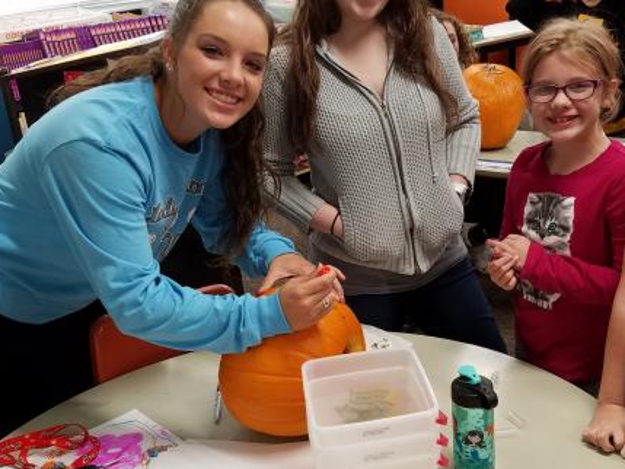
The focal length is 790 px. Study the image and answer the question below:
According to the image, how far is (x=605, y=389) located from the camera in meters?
1.30

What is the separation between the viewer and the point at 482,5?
5.51 metres

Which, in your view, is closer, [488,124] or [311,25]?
[311,25]

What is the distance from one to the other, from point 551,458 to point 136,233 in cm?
72

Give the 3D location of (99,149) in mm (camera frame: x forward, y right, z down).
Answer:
(1247, -319, -129)

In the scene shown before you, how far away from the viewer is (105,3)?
4365 mm

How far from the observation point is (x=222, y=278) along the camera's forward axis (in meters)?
2.86

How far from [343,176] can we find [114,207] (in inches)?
23.9

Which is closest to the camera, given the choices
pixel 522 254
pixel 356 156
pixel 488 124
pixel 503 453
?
pixel 503 453

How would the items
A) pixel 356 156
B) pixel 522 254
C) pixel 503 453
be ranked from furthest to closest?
pixel 356 156
pixel 522 254
pixel 503 453

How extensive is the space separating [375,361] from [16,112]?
2.81 m

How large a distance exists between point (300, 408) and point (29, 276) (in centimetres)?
60

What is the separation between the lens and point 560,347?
156 cm

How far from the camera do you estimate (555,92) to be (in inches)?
59.0

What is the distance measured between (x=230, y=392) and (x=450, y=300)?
2.26 ft

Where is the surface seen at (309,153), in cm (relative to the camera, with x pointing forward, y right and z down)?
(176, 0, -18)

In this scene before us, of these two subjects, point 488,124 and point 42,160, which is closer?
point 42,160

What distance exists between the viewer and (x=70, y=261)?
4.80 feet

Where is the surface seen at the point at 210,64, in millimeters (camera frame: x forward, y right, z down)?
(1335, -165, -278)

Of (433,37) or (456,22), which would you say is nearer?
(433,37)

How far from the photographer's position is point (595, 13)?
127 inches

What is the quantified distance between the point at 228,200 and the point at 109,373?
41cm

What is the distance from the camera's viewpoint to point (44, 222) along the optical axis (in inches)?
56.6
